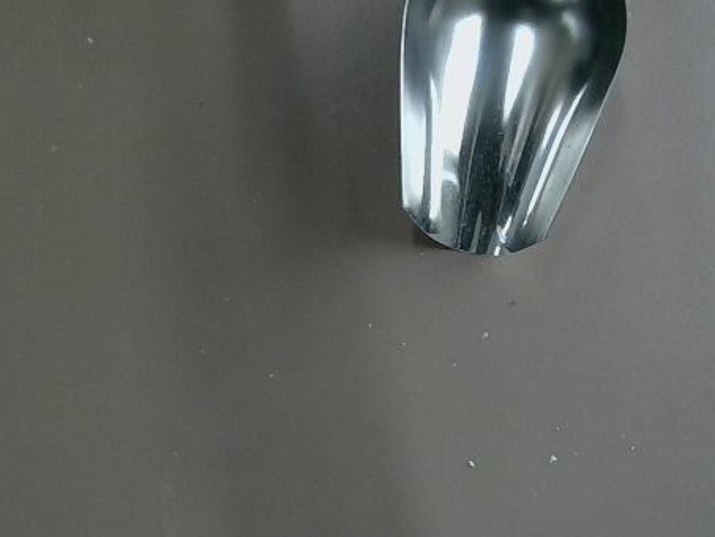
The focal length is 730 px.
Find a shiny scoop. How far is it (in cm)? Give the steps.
Location: (509, 81)
Endpoints: (400, 90), (610, 90)
Span in pixels = 610 - 400 = 210 px
Real span: about 9.3 cm
Distance from the camera = focal length * real span / span in pixels = 730 * 9.3 / 210 = 32.3 cm
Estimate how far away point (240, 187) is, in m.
0.36
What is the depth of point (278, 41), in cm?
35.9
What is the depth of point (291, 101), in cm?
35.8
